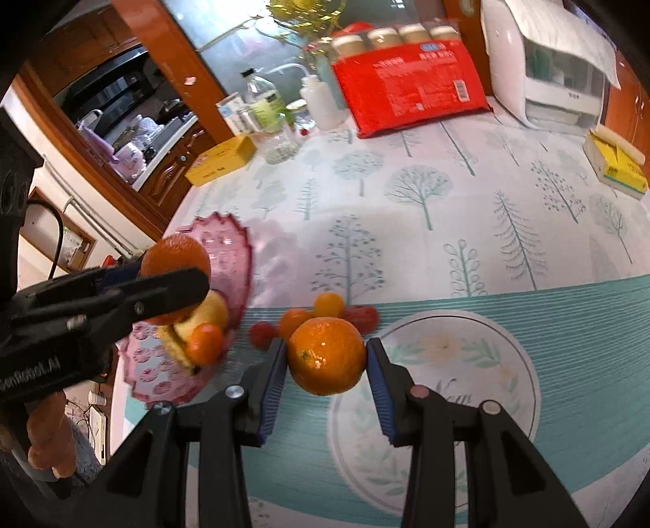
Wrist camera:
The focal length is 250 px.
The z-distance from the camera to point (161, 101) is 1.372 m.
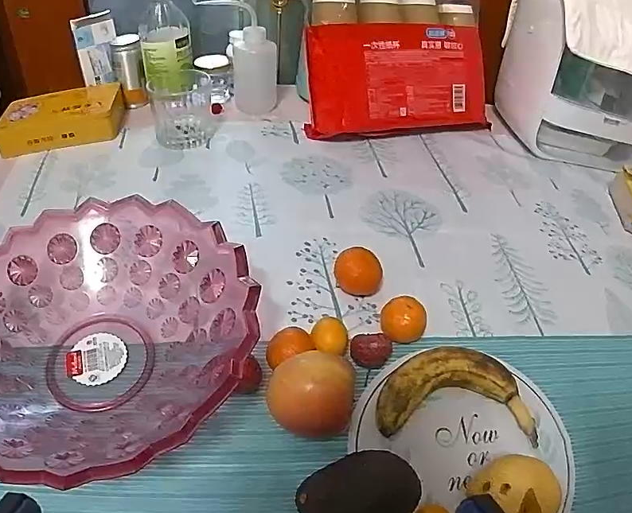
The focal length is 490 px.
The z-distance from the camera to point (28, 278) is 0.394 m.
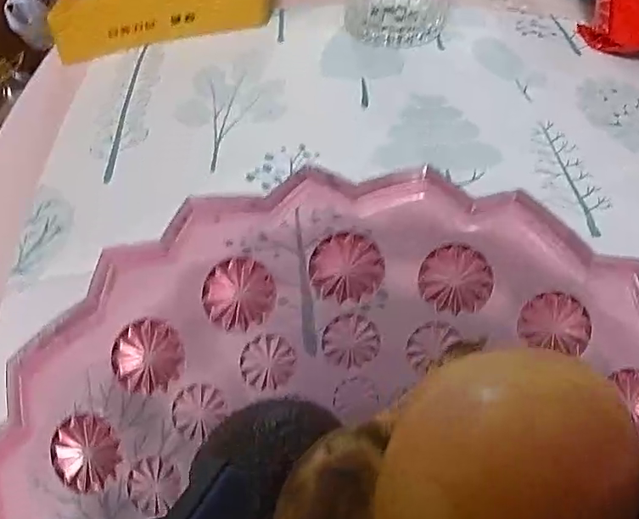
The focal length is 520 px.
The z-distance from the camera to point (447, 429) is 0.099 m.
